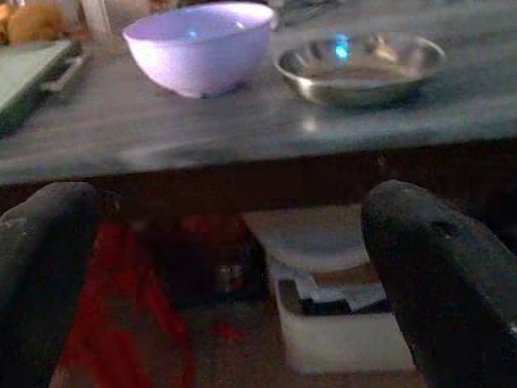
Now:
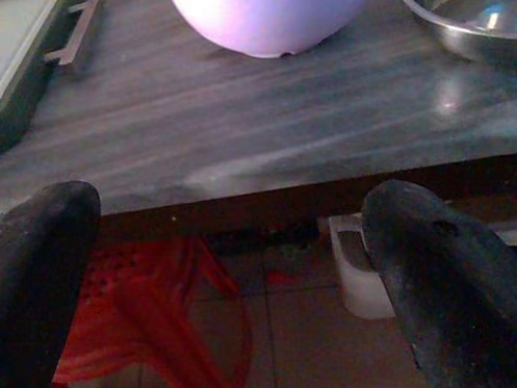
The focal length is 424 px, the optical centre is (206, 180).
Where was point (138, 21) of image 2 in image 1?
[114, 72]
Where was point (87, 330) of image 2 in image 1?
hidden
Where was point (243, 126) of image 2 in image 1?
[165, 129]
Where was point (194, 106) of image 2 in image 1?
[137, 119]
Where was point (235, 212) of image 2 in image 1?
[153, 184]
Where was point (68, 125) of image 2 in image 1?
[50, 126]
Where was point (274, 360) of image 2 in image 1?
out of view
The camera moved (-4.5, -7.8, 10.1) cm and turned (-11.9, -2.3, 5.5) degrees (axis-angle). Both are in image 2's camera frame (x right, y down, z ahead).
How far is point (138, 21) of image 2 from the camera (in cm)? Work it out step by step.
In image 1: (114, 72)
Lens distortion: small
Without the rotation = (114, 72) rotated by (11.9, 2.3, -5.5) degrees = (110, -17)
Shift in y = -17 - 21 = -38 px
Pixels from centre = -17 - 180 = -197 px
Depth = (focal length · move down - pixels from centre · move ahead) / shift = (424 · (-7.8) - (-197) · 10.1) / (-38) = (-3307.2 - (-1989.7)) / (-38) = -1317.5 / (-38) = 34.7 cm
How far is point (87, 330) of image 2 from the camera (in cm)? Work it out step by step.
In image 1: hidden, so can't triangulate
Depth ≈ 46.5 cm
